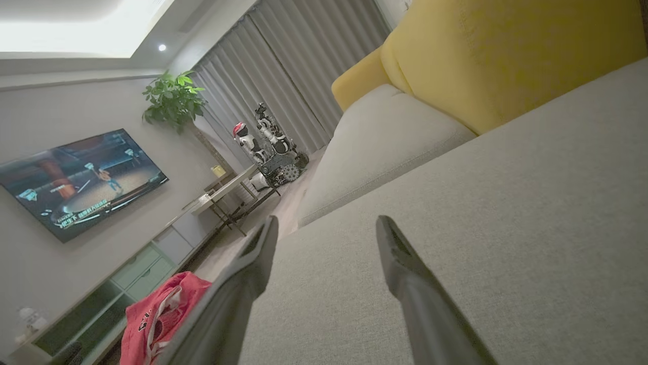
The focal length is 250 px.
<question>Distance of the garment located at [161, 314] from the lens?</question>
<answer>1.5 ft</answer>
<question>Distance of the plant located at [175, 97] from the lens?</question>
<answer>10.3 ft</answer>
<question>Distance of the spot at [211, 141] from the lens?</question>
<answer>12.5 ft</answer>
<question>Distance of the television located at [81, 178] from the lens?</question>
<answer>6.9 ft</answer>
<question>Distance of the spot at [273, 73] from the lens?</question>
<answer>11.8 ft</answer>
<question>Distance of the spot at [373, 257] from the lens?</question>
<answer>1.0 ft</answer>
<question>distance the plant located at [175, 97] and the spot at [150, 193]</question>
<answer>4.4 ft</answer>
